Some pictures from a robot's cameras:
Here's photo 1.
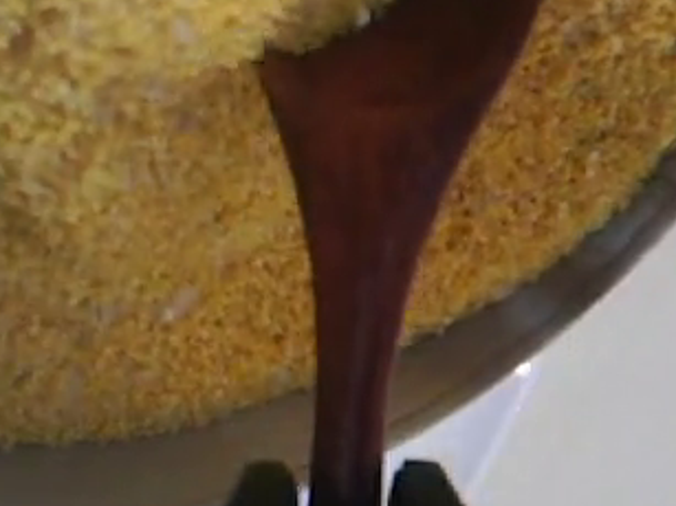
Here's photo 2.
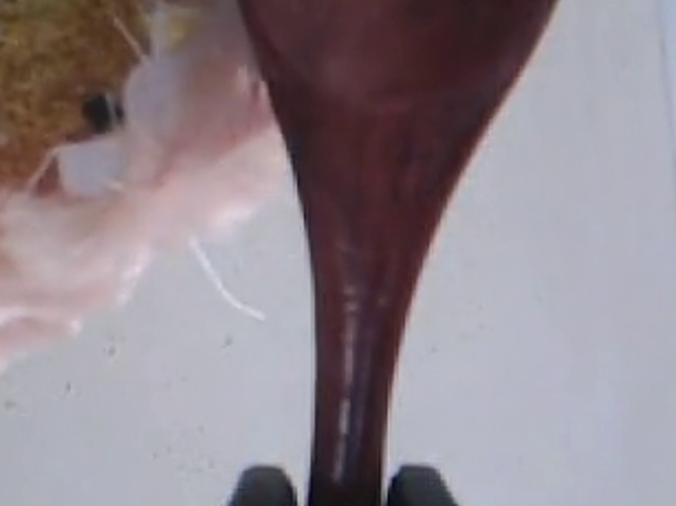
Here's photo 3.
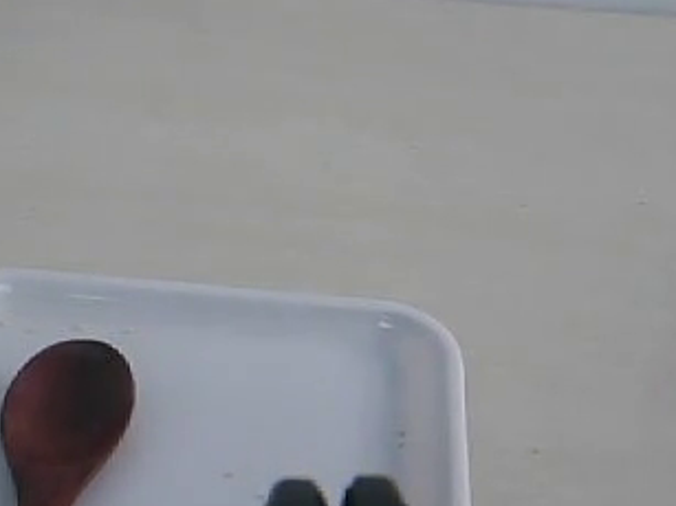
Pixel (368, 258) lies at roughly 0.461 m from the camera.
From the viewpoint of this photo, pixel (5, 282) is 0.417 m away.
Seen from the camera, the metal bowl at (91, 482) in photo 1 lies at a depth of 0.145 m.
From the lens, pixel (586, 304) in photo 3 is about 0.443 m away.
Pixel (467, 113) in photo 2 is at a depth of 0.107 m.
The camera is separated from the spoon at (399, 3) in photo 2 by 0.104 m.
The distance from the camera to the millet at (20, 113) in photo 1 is 0.113 m.
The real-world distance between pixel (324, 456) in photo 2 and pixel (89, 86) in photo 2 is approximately 0.055 m.
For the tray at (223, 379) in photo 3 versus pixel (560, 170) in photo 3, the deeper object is pixel (560, 170) in photo 3.
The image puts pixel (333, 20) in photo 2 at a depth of 0.104 m.
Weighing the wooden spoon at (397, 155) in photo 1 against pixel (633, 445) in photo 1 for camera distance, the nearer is the wooden spoon at (397, 155) in photo 1.
